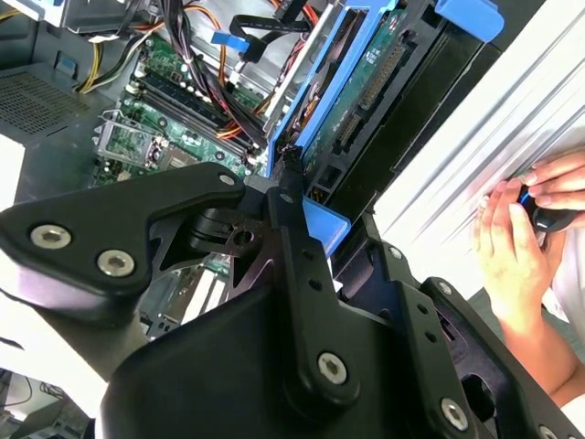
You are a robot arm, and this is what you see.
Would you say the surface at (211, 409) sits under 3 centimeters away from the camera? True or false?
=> False
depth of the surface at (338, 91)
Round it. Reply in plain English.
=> It's roughly 14 centimeters from the lens.
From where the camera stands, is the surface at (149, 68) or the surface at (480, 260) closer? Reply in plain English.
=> Pretty sure it's the surface at (149, 68).
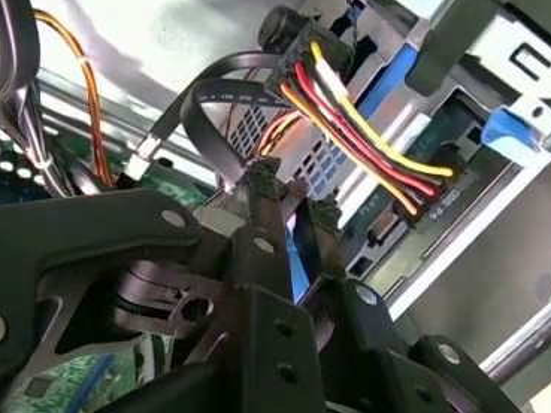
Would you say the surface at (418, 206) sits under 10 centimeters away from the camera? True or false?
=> False
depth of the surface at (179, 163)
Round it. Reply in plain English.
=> It's roughly 33 centimeters from the lens.
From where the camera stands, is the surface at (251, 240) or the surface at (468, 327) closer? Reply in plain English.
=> Pretty sure it's the surface at (251, 240).
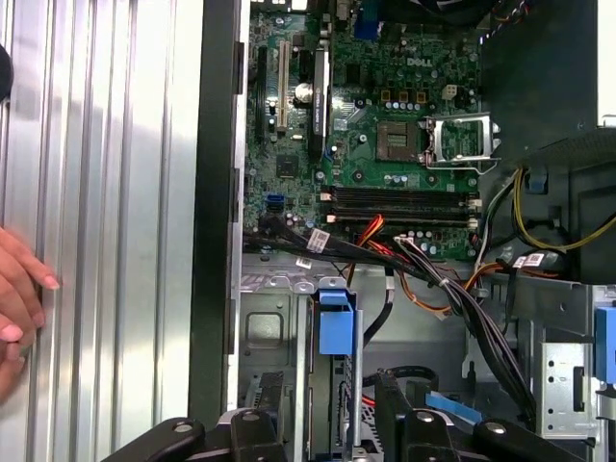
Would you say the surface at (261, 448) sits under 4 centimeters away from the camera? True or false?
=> False
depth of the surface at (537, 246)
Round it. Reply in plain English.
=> It's roughly 36 centimeters from the lens.
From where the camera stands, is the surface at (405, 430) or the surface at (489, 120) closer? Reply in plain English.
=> Pretty sure it's the surface at (405, 430).
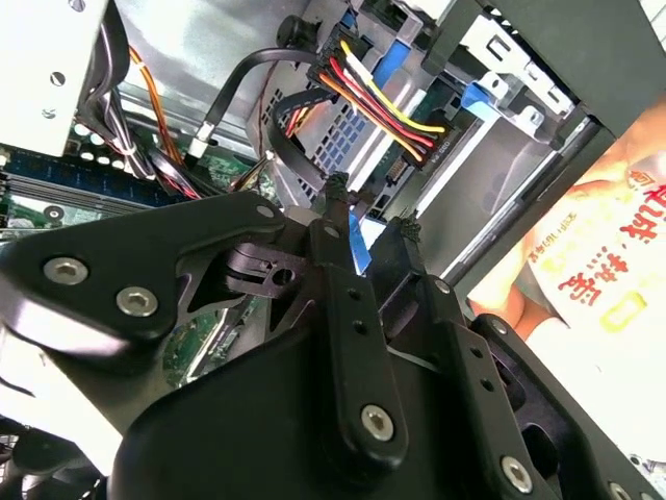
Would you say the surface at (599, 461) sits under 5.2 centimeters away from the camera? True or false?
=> False
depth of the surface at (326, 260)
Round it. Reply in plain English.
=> It's roughly 10 centimeters from the lens.
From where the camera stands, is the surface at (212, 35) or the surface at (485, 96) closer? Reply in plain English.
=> Pretty sure it's the surface at (485, 96).
